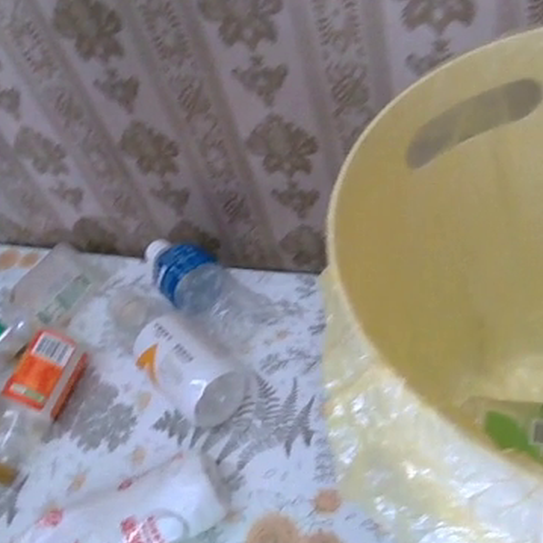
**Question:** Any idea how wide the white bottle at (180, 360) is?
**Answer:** 6.3 centimeters.

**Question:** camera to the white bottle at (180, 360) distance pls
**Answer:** 52.5 centimeters.

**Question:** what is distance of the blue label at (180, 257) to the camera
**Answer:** 62.1 centimeters.

